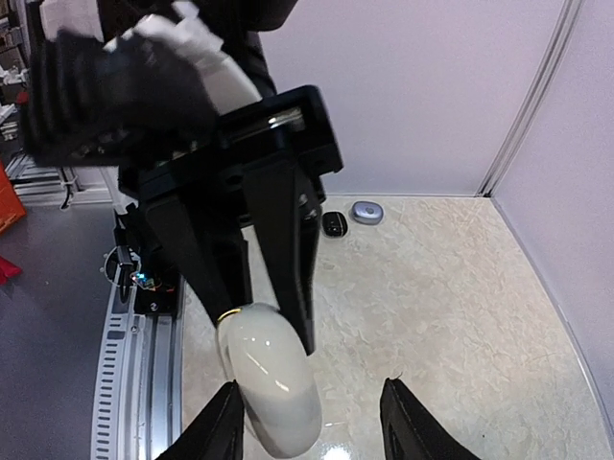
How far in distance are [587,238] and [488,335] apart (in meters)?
0.302

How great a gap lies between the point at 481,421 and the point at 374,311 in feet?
0.813

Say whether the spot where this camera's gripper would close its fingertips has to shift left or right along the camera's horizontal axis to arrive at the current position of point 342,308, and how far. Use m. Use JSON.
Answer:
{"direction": "right", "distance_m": 0.051}

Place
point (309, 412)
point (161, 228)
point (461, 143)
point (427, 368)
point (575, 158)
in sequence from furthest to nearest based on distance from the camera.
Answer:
1. point (461, 143)
2. point (575, 158)
3. point (427, 368)
4. point (161, 228)
5. point (309, 412)

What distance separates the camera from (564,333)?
0.494m

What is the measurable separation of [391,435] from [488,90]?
2.367 feet

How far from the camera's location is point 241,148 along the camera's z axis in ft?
0.404

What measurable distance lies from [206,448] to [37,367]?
19.92 inches

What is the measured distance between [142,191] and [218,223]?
0.127 feet

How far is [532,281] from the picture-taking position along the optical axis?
580 mm

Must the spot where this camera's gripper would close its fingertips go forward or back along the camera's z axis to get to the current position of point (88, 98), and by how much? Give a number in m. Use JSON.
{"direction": "back", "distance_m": 0.045}

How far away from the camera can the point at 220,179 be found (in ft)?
0.421

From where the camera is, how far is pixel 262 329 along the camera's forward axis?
0.339 ft

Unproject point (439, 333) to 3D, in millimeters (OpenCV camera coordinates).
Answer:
(213, 170, 482)

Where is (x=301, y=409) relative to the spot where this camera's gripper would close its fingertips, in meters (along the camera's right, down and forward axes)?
(-0.003, 0.007, 0.004)

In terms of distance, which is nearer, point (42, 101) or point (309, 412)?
point (42, 101)

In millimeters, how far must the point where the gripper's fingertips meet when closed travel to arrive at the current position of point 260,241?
58

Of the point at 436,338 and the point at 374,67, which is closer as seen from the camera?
the point at 436,338

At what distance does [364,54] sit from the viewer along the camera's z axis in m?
0.513

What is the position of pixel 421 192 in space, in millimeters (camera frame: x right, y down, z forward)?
(286, -93, 791)

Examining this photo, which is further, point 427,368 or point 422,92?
point 422,92

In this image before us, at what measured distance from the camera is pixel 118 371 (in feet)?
1.227

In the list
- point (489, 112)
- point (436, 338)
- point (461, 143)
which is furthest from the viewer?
point (461, 143)

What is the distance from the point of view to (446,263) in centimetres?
58.8

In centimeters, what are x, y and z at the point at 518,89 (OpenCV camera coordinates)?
(47.8, -31.7, 59.1)

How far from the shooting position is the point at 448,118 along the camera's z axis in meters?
0.634

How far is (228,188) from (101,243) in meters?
0.516
